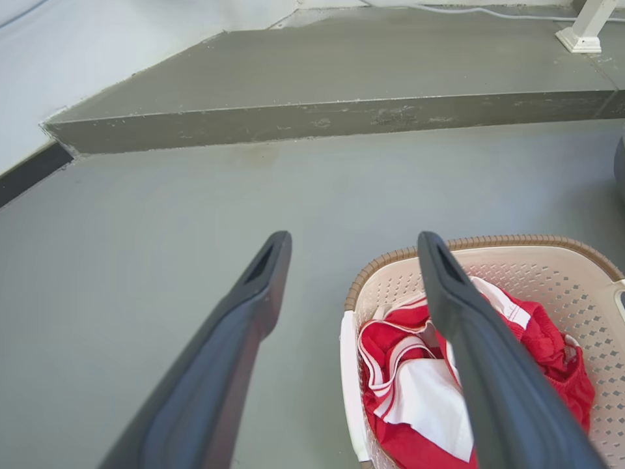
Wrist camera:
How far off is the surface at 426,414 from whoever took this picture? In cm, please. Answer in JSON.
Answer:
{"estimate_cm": 32.9}
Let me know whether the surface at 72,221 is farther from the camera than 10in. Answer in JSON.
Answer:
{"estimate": true}
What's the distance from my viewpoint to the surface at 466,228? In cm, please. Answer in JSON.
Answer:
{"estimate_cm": 48.1}
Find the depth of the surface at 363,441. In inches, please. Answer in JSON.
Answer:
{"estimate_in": 9.4}
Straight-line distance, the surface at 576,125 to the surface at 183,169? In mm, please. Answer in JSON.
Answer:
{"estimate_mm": 769}
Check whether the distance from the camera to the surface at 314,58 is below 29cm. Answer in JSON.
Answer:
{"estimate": false}
